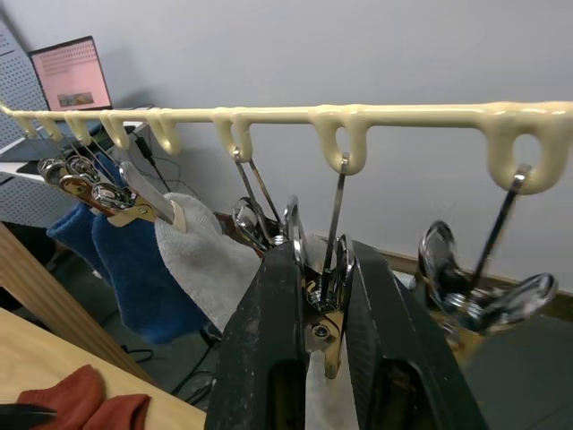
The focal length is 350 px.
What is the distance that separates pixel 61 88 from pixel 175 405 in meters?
1.27

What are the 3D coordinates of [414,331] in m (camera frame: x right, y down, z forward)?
(0.024, 0.022, 0.065)

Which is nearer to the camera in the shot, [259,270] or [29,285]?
[259,270]

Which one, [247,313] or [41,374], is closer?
[247,313]

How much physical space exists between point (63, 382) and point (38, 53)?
4.073 feet

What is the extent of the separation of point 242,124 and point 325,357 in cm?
8.1

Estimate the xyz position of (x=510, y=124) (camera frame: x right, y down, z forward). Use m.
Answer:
(0.054, -0.021, 0.082)

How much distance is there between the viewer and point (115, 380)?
338 millimetres

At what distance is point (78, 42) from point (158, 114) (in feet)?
3.90

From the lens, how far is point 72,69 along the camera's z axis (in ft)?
3.70

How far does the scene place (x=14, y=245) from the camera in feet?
1.44

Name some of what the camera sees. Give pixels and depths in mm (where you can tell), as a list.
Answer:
- grey sock (192,259)
- metal clip (324,286): 89 mm

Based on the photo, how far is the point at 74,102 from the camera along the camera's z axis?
1191 mm

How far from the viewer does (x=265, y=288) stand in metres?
0.07

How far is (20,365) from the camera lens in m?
0.38

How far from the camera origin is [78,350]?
1.233 feet

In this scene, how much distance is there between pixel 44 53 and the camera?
1152 mm

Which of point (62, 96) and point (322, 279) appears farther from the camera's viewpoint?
point (62, 96)
